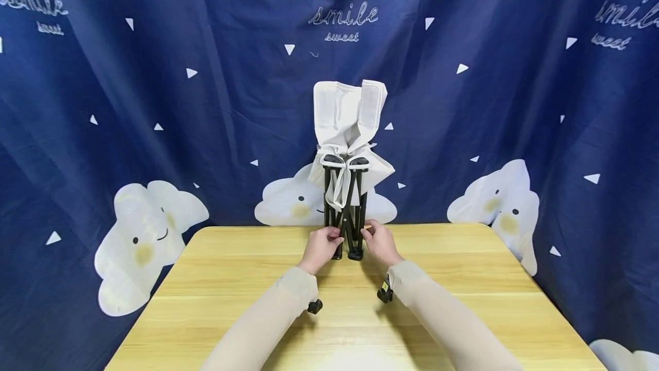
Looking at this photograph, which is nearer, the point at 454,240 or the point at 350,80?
the point at 350,80

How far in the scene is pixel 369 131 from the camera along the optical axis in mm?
557

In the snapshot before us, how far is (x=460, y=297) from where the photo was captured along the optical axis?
585 millimetres

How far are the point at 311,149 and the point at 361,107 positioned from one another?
7.85 inches

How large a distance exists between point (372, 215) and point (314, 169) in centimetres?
32.2

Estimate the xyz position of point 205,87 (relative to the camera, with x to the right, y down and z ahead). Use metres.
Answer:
(-0.308, -0.264, 0.588)

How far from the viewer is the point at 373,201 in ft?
2.555

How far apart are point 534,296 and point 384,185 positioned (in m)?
0.475

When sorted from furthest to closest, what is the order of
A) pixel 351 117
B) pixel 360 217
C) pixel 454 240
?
pixel 454 240, pixel 360 217, pixel 351 117

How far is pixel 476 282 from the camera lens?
2.048 ft

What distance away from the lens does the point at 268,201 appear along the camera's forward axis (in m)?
0.765

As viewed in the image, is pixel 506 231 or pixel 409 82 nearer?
pixel 409 82

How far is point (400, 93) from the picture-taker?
60.7 cm

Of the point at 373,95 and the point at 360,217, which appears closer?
the point at 373,95

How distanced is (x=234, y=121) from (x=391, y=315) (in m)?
0.660

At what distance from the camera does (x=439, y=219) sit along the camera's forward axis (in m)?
0.824

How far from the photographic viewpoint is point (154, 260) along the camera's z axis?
2.122 ft

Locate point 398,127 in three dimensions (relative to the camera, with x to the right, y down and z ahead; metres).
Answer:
(0.178, -0.174, 0.651)

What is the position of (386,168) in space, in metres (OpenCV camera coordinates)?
(0.127, -0.042, 0.560)

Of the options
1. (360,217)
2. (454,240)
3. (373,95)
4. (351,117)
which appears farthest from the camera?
(454,240)

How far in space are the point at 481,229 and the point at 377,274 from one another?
1.387 ft

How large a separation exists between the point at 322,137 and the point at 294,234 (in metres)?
0.409

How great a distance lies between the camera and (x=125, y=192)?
1.908 ft
